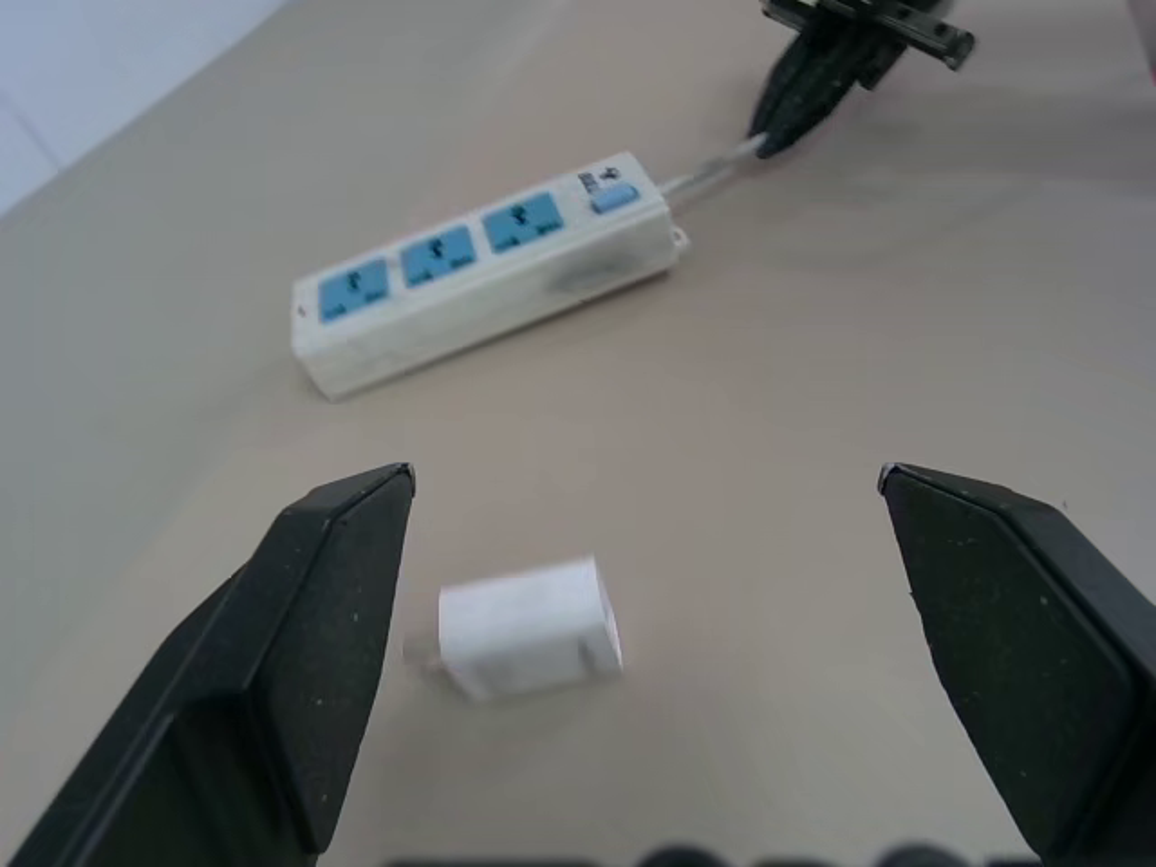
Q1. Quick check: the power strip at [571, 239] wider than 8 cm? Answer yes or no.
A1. no

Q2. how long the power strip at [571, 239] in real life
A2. 16.5 cm

